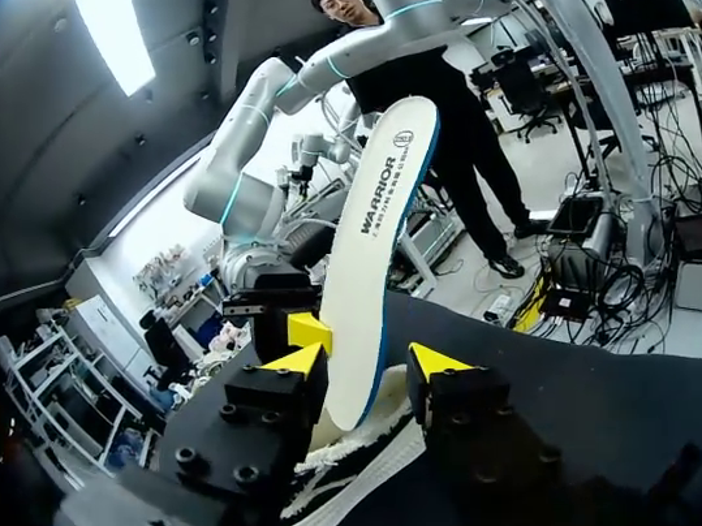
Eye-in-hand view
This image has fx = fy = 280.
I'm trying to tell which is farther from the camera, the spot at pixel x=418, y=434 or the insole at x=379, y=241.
The spot at pixel x=418, y=434 is further away.
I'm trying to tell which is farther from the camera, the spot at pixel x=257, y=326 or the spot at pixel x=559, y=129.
The spot at pixel x=559, y=129 is further away.
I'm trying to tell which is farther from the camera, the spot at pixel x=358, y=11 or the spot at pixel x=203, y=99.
The spot at pixel x=203, y=99 is further away.
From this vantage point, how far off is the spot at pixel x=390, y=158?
About 16.1 cm from the camera.
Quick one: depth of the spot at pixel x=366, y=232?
Looks like 16.6 cm.
